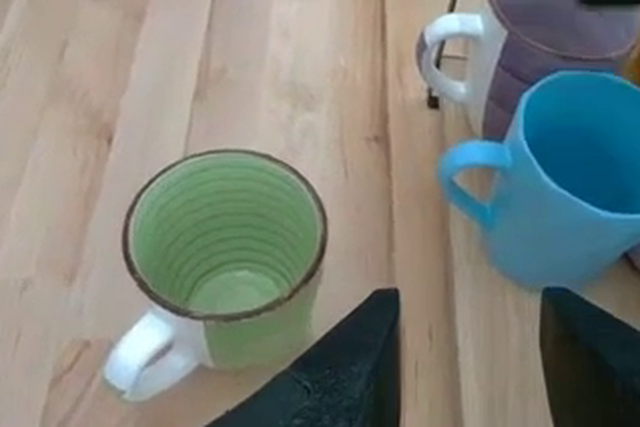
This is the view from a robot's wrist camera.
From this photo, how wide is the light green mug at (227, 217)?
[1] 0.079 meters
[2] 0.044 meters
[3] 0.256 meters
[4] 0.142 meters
1
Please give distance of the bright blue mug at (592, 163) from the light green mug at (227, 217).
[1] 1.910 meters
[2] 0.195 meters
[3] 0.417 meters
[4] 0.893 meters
2
